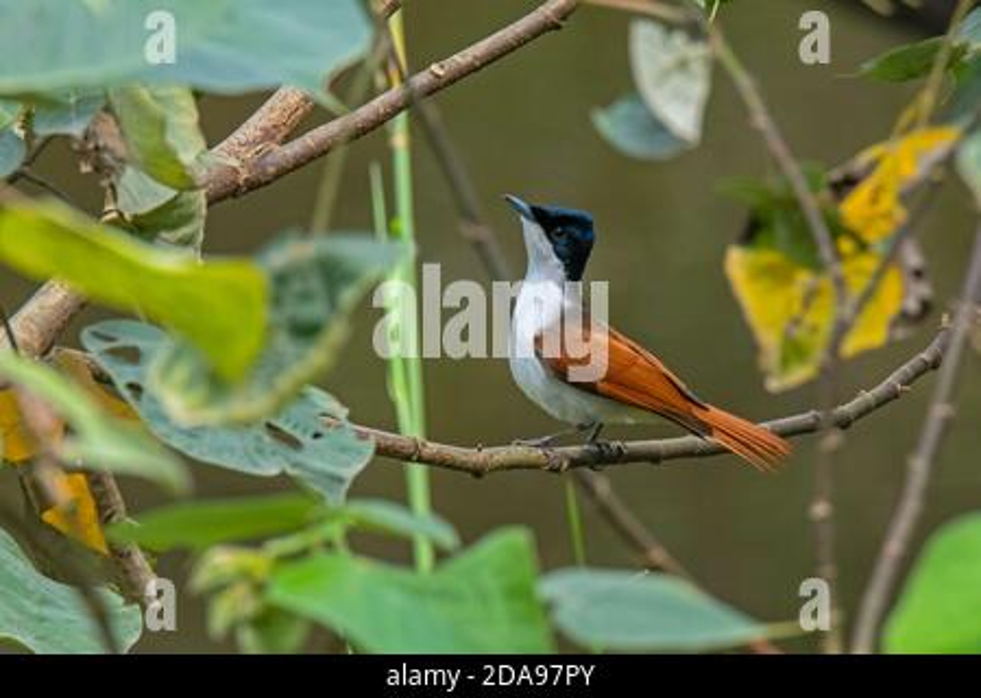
The estimated width of the bare twig at (648,446) is 1 cm.
The vector from the green stem at (410,317) to the bare twig at (648,446) has a length of 16 cm.
The distance between the camera and the green stem at (410,317) comes out to 135 cm.
